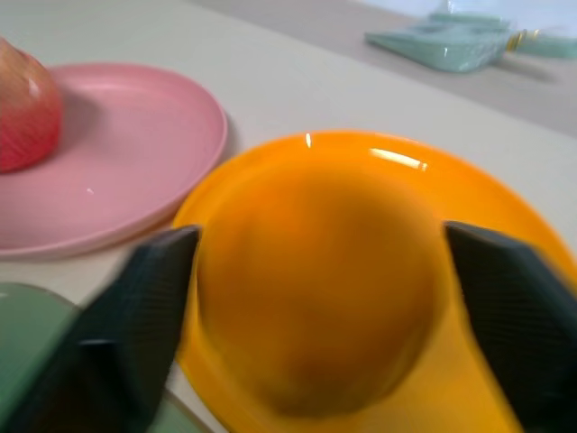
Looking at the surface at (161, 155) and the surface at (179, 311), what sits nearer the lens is the surface at (179, 311).
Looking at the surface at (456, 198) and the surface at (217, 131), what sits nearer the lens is the surface at (456, 198).
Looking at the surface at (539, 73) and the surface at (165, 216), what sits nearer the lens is the surface at (165, 216).
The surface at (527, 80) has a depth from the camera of 0.37 m.
